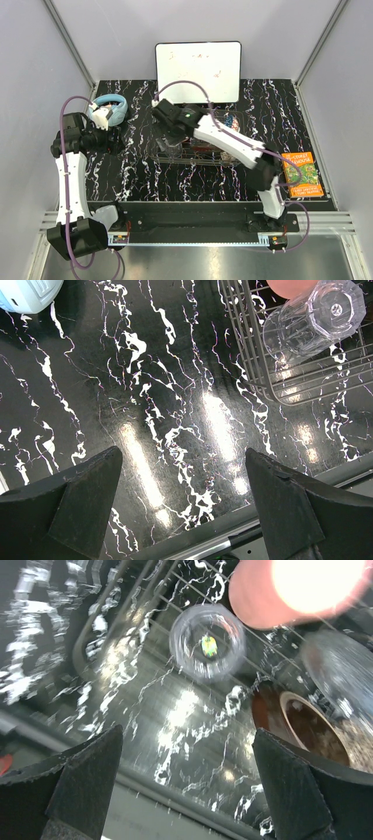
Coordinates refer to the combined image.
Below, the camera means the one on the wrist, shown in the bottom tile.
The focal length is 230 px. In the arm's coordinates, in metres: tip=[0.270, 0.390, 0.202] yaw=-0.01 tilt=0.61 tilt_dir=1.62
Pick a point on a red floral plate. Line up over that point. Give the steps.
Red floral plate: at (4, 763)
Going straight down, the gripper lands at: (193, 682)
Error right in the image ≈ -0.310 m
Error up in the image ≈ -0.133 m
Image right, in the arm's axes = (cos(yaw), sin(yaw)) = (cos(-0.01), sin(-0.01)) = (1.000, -0.010)
Image up, in the arm's axes = (-sin(yaw), cos(yaw)) = (0.010, 1.000)
Move = error right × image right + error up × image up = -0.310 × (1.000, -0.010) + (-0.133) × (0.010, 1.000) = (-0.311, -0.130) m
Target = tip + move = (0.270, 0.390) + (-0.311, -0.130) = (-0.041, 0.260) m
Length of the move = √((-0.311)² + (-0.130)²) = 0.337 m
Lined up to begin with (within 0.02 m)? 0.337 ≥ 0.02, so no
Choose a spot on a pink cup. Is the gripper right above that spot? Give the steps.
Pink cup: at (292, 590)
Going straight down, the gripper lands at: (193, 682)
Error right in the image ≈ 0.070 m
Error up in the image ≈ 0.091 m
Image right, in the arm's axes = (cos(yaw), sin(yaw)) = (cos(-0.01), sin(-0.01)) = (1.000, -0.010)
Image up, in the arm's axes = (-sin(yaw), cos(yaw)) = (0.010, 1.000)
Move = error right × image right + error up × image up = 0.070 × (1.000, -0.010) + 0.091 × (0.010, 1.000) = (0.071, 0.090) m
Target = tip + move = (0.270, 0.390) + (0.071, 0.090) = (0.341, 0.480) m
Length of the move = √(0.071² + 0.090²) = 0.115 m
Lined up (within 0.02 m)? 0.115 ≥ 0.02, so no
